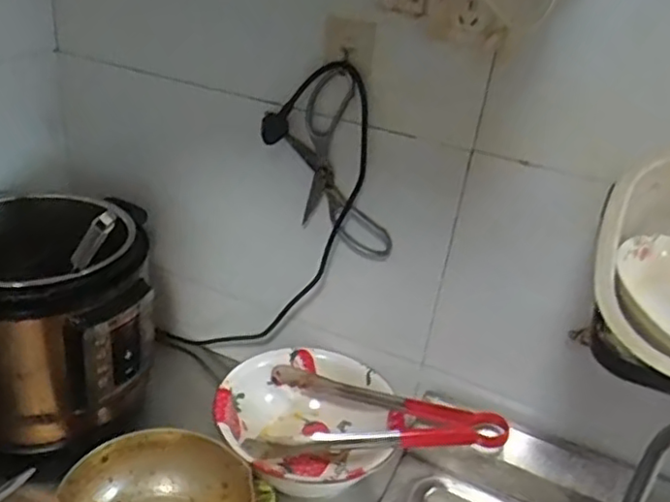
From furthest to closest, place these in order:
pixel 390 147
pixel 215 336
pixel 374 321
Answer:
1. pixel 215 336
2. pixel 374 321
3. pixel 390 147

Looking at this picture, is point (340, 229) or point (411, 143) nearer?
point (411, 143)

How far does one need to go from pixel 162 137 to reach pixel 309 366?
1.198ft

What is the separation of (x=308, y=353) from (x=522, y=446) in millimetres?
290

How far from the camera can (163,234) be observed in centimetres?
92.5

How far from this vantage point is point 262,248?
2.872ft

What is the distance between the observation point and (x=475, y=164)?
72.3cm

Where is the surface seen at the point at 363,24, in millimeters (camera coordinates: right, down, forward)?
(29, -234, 680)

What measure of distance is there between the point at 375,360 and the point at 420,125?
1.091 ft

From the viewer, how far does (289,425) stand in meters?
0.888

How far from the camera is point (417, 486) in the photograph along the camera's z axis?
2.680 ft

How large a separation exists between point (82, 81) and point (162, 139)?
0.138 meters

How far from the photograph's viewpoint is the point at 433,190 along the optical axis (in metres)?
0.746

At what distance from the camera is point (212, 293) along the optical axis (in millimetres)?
940

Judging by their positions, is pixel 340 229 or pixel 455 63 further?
pixel 340 229

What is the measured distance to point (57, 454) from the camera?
80.1cm

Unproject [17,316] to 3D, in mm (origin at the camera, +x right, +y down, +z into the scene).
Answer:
(-337, 70, 677)

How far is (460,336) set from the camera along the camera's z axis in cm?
82.4

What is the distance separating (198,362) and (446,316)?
392 millimetres

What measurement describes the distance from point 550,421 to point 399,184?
1.125 ft

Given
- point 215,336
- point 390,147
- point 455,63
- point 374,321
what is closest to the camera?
point 455,63

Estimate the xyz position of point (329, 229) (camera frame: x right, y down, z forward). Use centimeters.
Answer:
(-0.7, -2.7, 80.6)

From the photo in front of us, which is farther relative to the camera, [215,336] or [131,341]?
[215,336]
